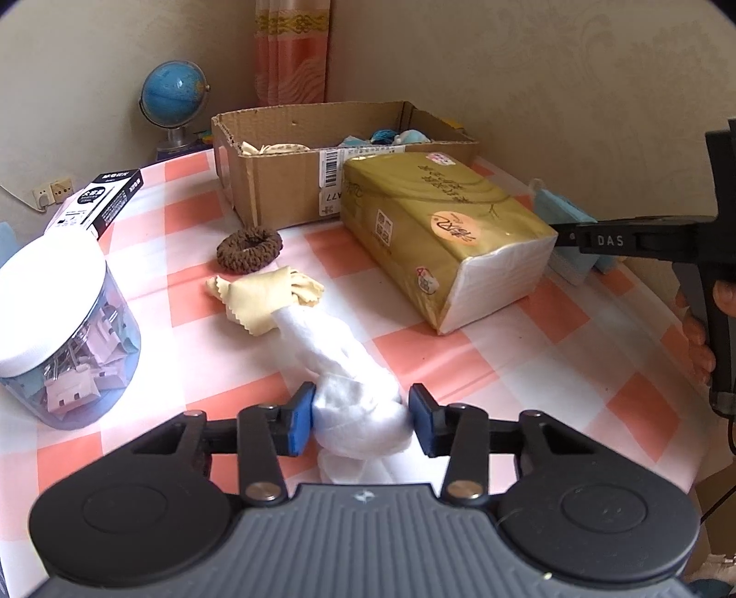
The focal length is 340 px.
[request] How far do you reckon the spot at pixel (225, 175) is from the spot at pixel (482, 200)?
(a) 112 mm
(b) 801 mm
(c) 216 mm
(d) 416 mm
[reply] (c)
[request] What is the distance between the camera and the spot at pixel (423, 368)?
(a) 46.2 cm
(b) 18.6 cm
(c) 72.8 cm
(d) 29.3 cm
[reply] (b)
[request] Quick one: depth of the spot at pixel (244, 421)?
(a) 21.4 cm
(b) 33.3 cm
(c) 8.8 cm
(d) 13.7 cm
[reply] (c)
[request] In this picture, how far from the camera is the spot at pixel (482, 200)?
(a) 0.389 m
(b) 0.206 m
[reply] (b)
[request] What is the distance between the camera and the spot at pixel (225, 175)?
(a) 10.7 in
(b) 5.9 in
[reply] (a)
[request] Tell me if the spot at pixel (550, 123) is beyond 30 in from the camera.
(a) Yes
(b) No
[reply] (b)
